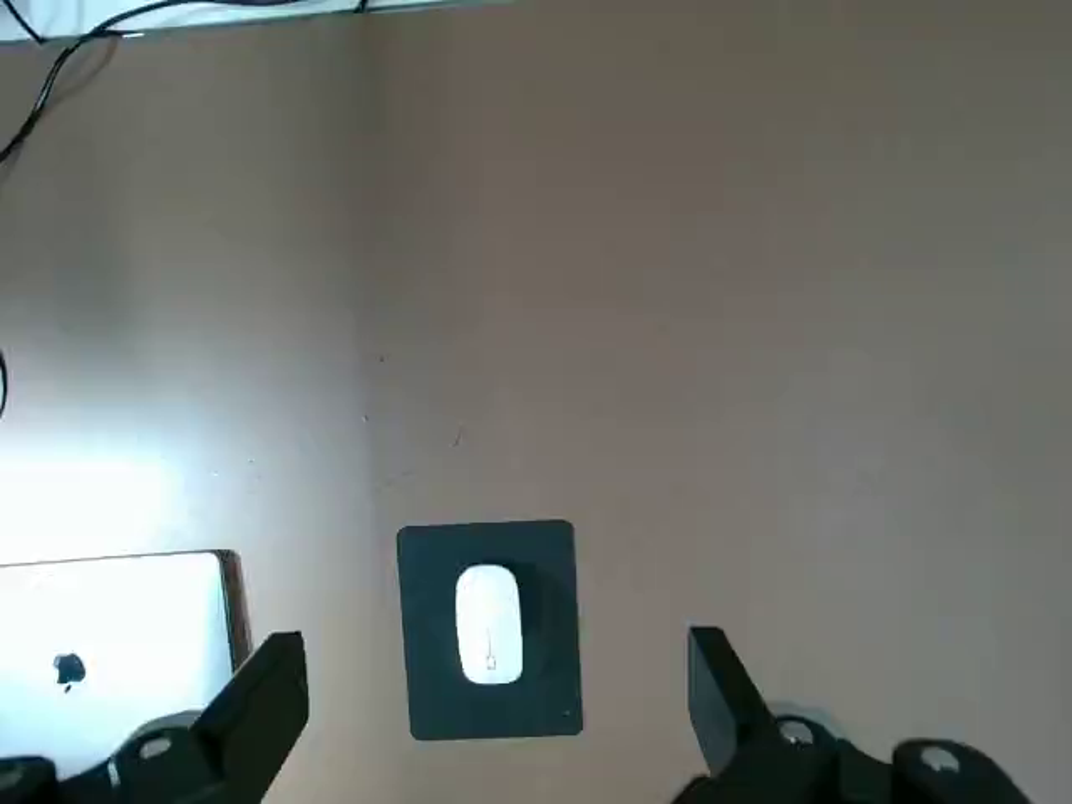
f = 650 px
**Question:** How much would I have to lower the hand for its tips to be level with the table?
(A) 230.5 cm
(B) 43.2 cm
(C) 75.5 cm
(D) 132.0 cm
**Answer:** B

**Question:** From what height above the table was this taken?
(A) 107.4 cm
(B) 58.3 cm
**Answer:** B

